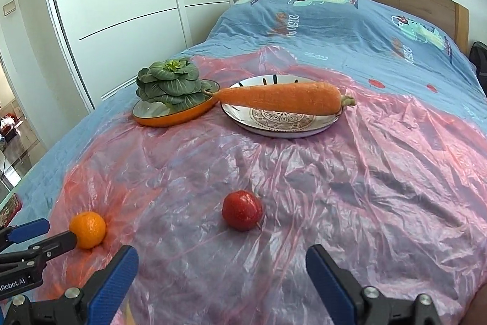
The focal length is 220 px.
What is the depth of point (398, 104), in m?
0.272
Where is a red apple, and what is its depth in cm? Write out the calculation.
Location: (242, 212)
Opposite edges: (223, 201), (260, 219)
Apparent size = √((260 − 223)² + (219 − 201)²) = 41 px
Real size ≈ 3.5 cm
Distance from the camera = focal length × real size ÷ apparent size = 220 × 3.5 ÷ 41 = 18.8 cm
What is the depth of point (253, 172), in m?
0.229
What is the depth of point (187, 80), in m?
0.351
